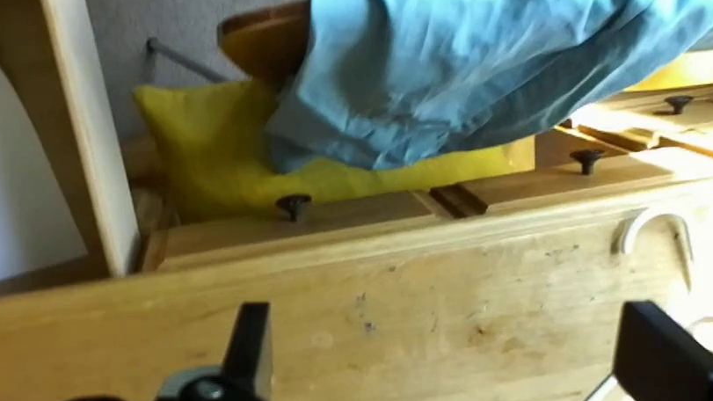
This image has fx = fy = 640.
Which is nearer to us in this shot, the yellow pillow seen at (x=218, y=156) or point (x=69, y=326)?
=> That's point (x=69, y=326).
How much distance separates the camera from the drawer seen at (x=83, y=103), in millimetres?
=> The drawer seen at (x=83, y=103) sits about 461 mm away.
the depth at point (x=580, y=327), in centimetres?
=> 52.0 cm, roughly.
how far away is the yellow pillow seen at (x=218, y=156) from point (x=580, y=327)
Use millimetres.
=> About 390 mm apart.
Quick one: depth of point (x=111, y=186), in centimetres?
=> About 50.0 cm.
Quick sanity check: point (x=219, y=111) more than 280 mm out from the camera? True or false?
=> True
